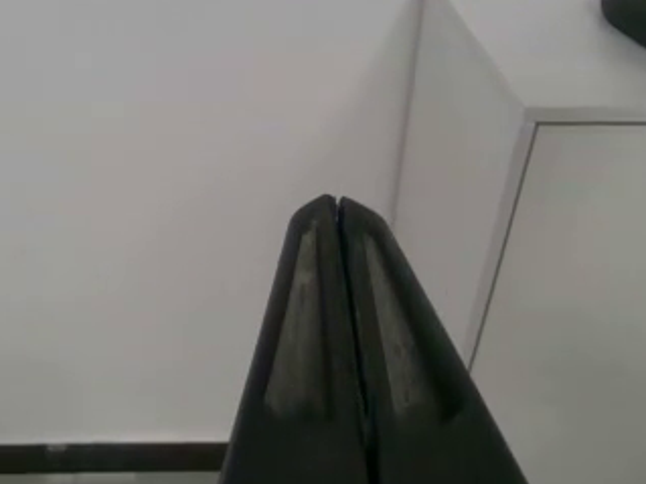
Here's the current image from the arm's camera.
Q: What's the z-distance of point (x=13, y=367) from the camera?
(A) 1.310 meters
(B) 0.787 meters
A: B
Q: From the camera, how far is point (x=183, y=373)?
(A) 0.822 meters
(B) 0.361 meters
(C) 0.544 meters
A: A
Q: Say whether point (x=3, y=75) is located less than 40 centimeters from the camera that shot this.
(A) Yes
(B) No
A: B
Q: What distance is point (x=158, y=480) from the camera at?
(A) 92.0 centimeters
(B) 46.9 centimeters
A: A
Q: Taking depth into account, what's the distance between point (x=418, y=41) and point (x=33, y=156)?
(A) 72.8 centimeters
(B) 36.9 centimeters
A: B
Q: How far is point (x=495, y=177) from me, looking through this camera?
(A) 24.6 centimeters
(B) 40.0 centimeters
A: B
